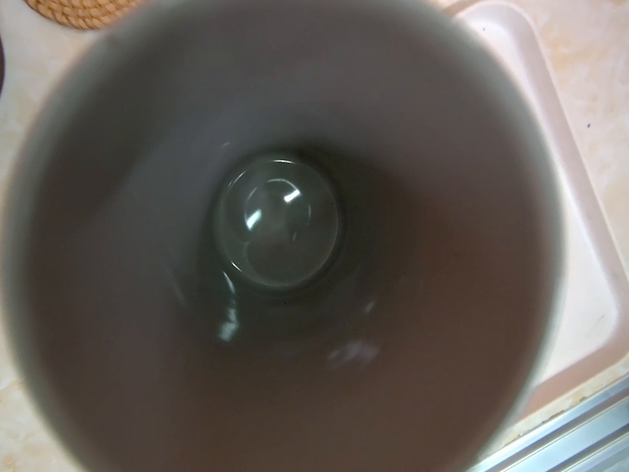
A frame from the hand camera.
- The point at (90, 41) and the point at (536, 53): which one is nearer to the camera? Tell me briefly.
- Looks like the point at (90, 41).
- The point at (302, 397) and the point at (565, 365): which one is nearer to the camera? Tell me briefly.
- Looks like the point at (302, 397).
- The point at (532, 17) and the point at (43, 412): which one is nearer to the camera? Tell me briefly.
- Looks like the point at (43, 412).
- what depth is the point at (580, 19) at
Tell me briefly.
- Estimated at 7.9 in.
